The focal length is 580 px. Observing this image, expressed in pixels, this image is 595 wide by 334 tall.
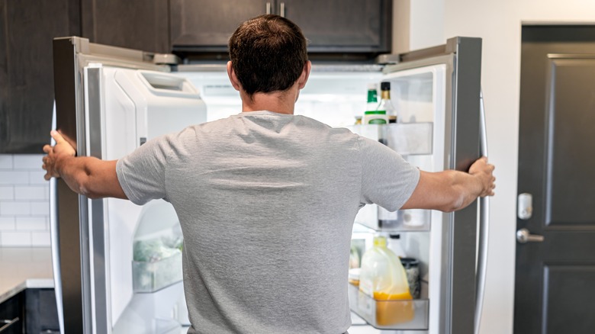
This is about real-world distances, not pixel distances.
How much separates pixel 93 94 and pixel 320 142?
696 mm

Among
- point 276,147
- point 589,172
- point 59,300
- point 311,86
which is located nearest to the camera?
point 276,147

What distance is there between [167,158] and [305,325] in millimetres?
422

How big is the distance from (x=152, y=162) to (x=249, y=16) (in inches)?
48.6

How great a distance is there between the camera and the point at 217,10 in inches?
88.4

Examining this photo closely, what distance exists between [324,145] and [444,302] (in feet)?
2.30

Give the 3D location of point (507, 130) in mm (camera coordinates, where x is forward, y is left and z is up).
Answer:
(2490, -899, 155)

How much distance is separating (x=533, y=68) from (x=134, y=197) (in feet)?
6.56

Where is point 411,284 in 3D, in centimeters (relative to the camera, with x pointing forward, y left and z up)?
(185, -36, -37)

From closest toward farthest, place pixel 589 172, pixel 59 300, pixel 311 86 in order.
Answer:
pixel 59 300 → pixel 311 86 → pixel 589 172

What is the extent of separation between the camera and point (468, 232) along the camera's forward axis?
1.54 meters

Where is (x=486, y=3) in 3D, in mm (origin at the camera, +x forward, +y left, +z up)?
(2443, -792, 687)

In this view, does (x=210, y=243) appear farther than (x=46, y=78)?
No

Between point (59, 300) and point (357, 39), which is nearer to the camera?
point (59, 300)

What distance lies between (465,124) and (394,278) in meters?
0.55

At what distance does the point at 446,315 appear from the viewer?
5.12 feet

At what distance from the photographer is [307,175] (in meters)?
1.09

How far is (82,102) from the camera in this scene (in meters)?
1.48

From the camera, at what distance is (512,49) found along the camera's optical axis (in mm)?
2459

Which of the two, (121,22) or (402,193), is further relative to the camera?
(121,22)

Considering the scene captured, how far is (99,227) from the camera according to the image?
1.51 meters

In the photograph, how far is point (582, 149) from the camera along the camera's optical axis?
2.59 meters

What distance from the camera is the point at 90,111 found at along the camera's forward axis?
4.88 feet
